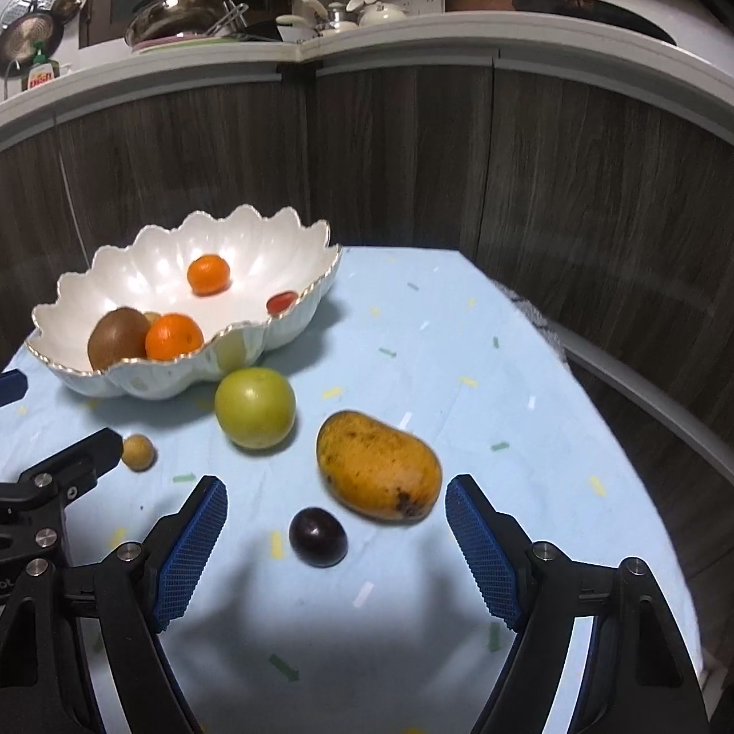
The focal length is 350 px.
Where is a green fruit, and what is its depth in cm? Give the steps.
Pixel: (255, 402)
Endpoints: (254, 367), (254, 449)
Apparent size = 449 − 367 = 82 px
True size ≈ 4.5 cm
Depth = focal length × true size ÷ apparent size = 350 × 4.5 ÷ 82 = 19.2 cm
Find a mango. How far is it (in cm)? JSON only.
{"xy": [382, 471], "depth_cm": 15.5}
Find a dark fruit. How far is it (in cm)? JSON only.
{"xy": [319, 541], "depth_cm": 14.5}
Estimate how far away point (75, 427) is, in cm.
21.7
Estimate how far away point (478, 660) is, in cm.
11.1
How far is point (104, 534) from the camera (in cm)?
15.9
